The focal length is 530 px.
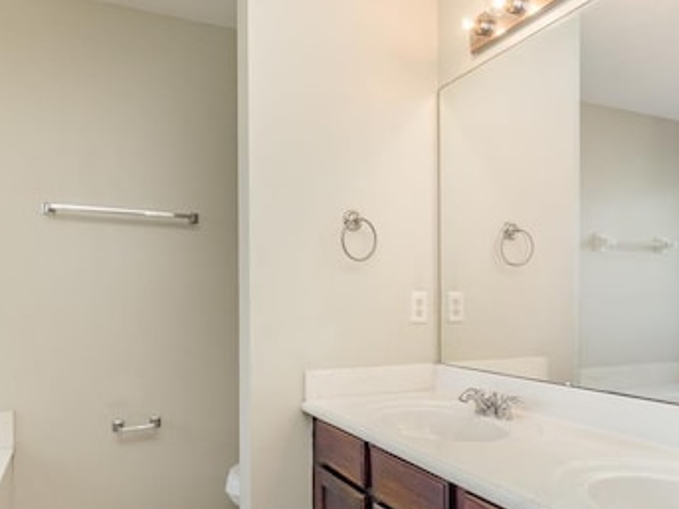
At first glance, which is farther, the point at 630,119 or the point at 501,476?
the point at 630,119

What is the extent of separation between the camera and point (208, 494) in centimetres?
255

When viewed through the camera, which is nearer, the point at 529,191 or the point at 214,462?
the point at 529,191

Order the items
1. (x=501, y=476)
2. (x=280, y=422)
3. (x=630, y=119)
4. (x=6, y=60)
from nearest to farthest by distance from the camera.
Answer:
(x=501, y=476) → (x=630, y=119) → (x=280, y=422) → (x=6, y=60)

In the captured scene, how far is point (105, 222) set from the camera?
2.50m

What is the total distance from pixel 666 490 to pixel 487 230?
1.08 metres

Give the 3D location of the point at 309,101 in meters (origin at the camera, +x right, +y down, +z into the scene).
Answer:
(-0.11, -0.54, 1.96)

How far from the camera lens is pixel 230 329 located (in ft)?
8.81

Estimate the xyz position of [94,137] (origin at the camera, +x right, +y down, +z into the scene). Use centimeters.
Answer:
(-113, -53, 251)

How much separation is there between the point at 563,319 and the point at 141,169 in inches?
78.1

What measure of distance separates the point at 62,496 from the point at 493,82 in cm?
248

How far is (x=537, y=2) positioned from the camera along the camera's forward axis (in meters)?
1.75

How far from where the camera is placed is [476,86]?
6.62 ft

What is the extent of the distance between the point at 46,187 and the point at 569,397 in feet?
7.47

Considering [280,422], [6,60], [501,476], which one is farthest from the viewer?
[6,60]

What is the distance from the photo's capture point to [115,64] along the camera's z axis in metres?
2.58

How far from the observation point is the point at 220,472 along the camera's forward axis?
259 cm

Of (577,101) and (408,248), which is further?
(408,248)

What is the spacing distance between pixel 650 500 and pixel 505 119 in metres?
1.30

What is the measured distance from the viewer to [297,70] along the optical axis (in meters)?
1.95

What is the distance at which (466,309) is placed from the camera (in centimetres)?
202

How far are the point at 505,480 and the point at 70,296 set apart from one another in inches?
81.8

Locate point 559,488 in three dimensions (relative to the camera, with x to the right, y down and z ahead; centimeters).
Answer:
(42, 45, 100)
